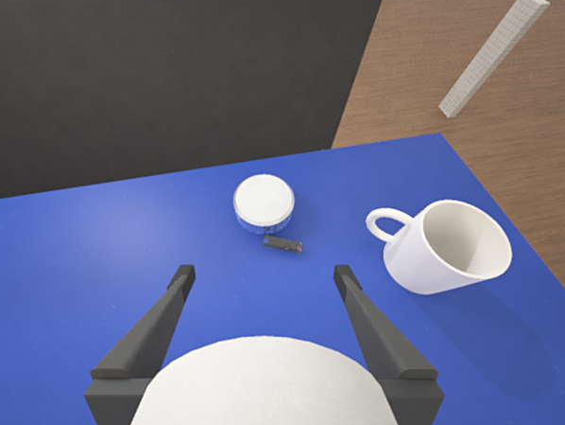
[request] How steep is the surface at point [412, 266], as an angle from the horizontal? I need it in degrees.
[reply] 89 deg.
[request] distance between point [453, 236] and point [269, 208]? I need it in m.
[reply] 0.23 metres.
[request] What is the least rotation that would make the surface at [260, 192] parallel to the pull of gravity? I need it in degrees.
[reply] 90 deg.
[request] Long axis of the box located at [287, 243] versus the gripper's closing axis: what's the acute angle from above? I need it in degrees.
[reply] 13 deg.
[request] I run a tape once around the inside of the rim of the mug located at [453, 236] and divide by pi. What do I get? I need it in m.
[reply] 0.08 metres.
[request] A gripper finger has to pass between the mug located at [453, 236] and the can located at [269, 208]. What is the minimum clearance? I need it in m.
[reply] 0.09 metres.
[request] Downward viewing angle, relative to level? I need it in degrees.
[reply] 60 deg.
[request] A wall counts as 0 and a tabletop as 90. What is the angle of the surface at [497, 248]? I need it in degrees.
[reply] 0 deg.
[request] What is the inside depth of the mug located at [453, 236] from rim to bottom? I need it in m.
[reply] 0.08 metres.
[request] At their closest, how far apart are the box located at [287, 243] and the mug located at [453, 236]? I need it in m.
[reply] 0.09 metres.
